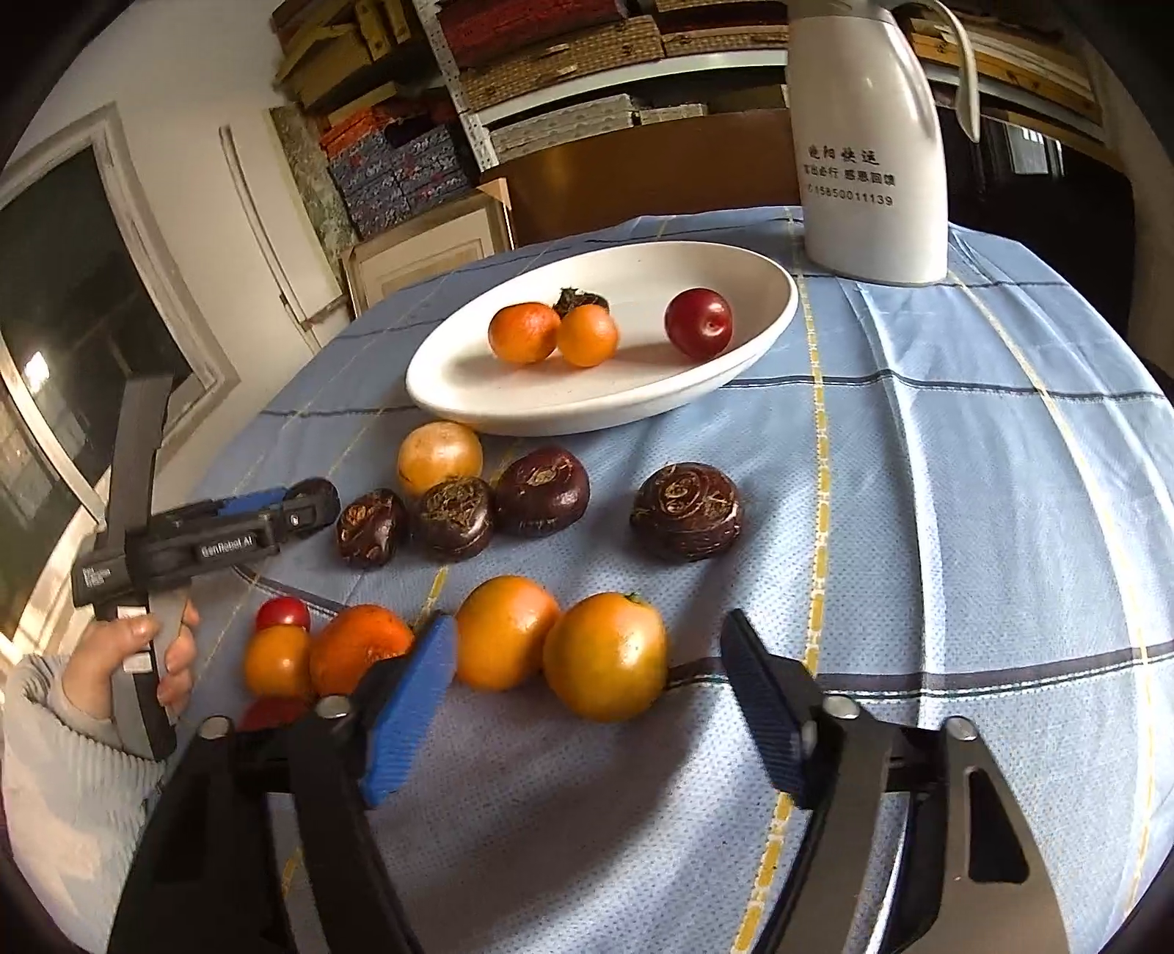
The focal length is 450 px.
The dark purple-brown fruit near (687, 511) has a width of 4 cm.
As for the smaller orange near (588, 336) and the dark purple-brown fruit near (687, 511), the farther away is the smaller orange.
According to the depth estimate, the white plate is 30 cm from the camera.
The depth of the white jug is 21 cm.
